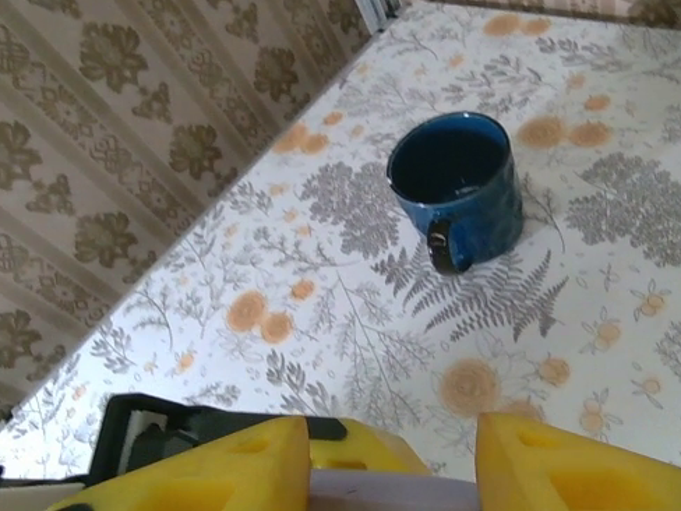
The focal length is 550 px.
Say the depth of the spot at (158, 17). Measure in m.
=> 0.569
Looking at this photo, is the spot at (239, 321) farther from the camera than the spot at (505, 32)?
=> No
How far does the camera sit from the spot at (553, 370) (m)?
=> 0.348
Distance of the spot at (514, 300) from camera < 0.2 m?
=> No
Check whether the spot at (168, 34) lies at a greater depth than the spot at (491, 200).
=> Yes
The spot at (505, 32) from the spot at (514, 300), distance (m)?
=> 0.332
